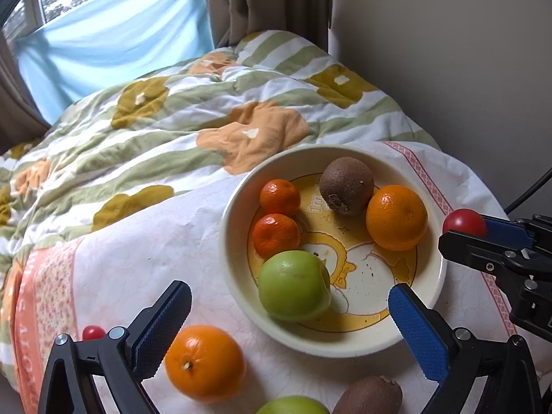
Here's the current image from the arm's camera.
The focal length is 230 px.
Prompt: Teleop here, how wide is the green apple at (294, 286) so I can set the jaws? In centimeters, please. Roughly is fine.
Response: 5 centimeters

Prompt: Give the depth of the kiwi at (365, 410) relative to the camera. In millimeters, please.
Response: 112 millimeters

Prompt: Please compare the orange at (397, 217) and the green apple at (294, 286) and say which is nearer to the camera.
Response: The green apple

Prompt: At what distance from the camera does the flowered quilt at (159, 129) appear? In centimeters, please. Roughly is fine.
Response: 57 centimeters

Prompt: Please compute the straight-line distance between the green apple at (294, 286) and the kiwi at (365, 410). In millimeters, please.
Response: 105 millimeters

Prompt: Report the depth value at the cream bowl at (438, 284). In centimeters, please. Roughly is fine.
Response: 16 centimeters

